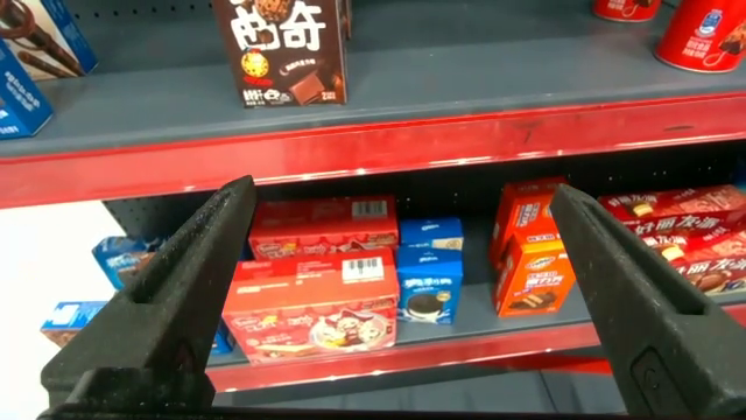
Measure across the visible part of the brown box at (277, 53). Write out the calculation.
Actual size ≈ 8.7 cm
Opposite edges: (229, 53), (344, 53)
Apparent size = 344 - 229 = 115 px
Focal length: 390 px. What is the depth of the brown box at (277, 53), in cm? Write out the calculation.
Distance from the camera = focal length * actual size / apparent size = 390 * 8.7 / 115 = 29.5 cm
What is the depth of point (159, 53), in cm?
43.1
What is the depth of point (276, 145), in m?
0.307
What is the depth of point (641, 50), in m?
0.388
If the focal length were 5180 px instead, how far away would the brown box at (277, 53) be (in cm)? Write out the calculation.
Distance from the camera = focal length * actual size / apparent size = 5180 * 8.7 / 115 = 391.9 cm
